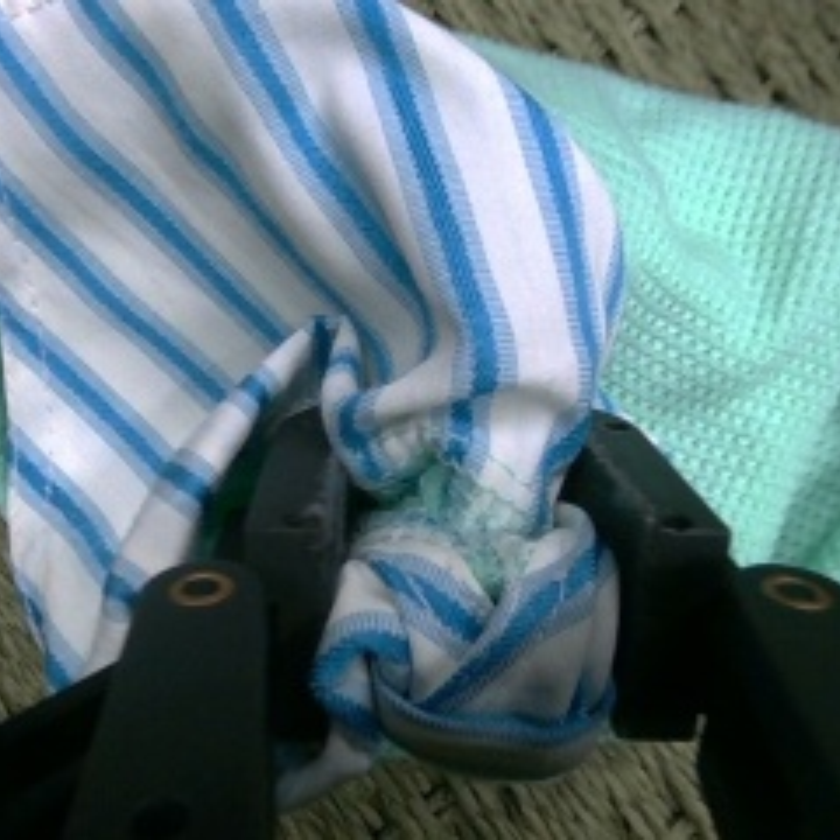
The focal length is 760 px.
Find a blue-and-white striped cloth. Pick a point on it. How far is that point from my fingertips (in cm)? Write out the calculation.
Where the fingertips would meet: at (450, 470), depth ≈ 11.4 cm
Blue-and-white striped cloth: at (211, 250), depth ≈ 9.6 cm
Ahead = object depth - fingertip depth = 9.6 - 11.4 = -1.8 cm
Right of the fingertips ≈ -3.1 cm
Down from the fingertips ≈ -2.9 cm
Distance = sqrt(ahead^2 + right^2 + down^2) = sqrt((-1.8)^2 + (-3.1)^2 + (-2.9)^2) = 4.6 cm
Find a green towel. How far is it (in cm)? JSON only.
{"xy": [796, 218], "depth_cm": 10.2}
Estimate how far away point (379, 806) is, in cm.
13.0
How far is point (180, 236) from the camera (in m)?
0.095
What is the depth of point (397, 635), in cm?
7.6
